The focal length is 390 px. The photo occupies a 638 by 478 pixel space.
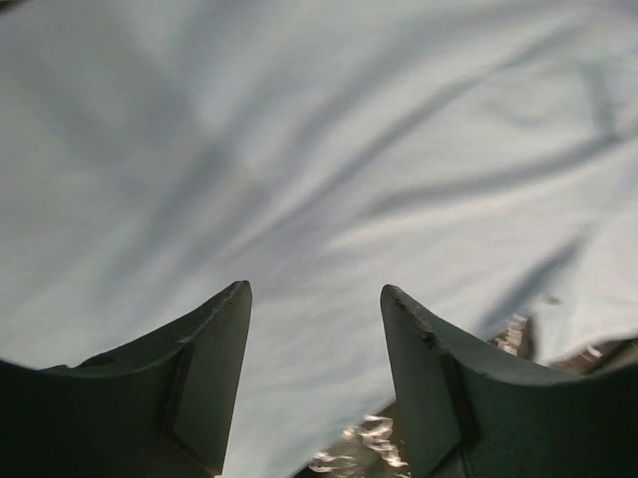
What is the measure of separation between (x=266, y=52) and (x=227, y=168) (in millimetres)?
59

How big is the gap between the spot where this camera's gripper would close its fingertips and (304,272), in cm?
9.1

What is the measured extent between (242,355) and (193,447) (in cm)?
5.3

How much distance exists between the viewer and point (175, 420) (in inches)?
2.91

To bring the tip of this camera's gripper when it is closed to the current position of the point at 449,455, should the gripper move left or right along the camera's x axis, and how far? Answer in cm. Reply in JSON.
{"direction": "right", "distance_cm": 2.7}

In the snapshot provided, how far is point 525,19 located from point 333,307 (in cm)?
20.8

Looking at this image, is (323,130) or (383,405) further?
(383,405)

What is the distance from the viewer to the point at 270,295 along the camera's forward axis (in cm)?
23.7

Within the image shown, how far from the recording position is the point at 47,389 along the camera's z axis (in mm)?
43

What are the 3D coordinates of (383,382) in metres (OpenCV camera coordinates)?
(0.050, 0.112, 0.309)

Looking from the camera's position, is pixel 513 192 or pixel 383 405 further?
pixel 383 405

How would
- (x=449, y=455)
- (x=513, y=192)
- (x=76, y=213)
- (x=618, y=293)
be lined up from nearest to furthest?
(x=449, y=455)
(x=76, y=213)
(x=513, y=192)
(x=618, y=293)

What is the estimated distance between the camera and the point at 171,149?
0.606 feet

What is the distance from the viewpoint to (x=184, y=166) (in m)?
0.190

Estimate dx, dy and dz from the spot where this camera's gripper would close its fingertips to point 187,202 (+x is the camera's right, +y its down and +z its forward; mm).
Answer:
(-66, -40, 48)

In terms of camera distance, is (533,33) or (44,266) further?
(533,33)

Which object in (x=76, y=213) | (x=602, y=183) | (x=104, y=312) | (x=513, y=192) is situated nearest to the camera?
(x=76, y=213)

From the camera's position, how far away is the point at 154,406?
6.4 centimetres

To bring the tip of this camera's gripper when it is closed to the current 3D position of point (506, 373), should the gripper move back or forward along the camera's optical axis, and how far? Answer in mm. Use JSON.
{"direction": "back", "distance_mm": 82}

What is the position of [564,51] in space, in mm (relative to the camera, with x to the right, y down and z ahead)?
(154, -121, 242)

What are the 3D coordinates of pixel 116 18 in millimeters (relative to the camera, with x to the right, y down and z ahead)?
(-84, -92, 157)

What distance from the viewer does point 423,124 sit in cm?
22.8

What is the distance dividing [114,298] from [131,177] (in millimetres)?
66

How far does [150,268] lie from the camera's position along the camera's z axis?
20.4cm

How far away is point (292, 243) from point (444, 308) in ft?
0.463

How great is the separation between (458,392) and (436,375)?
12 millimetres

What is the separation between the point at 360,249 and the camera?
0.248m
